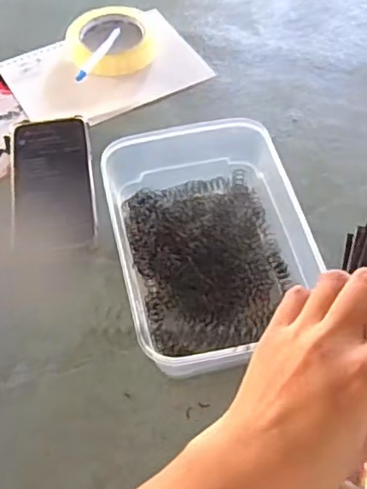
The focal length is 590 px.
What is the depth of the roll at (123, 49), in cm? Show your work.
Edges: (64, 41), (156, 41)
Real span across the line of sight ~ 11.1 cm
Apparent span = 156 - 64 = 92 px
Depth = focal length * real span / apparent span = 590 * 11.1 / 92 = 71.2 cm
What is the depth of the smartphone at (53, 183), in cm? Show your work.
Edges: (49, 120), (56, 249)
Real span across the line of sight ~ 12.9 cm
Apparent span = sqrt((56 - 49)**2 + (249 - 120)**2) = 129 px
Depth = focal length * real span / apparent span = 590 * 12.9 / 129 = 59.0 cm
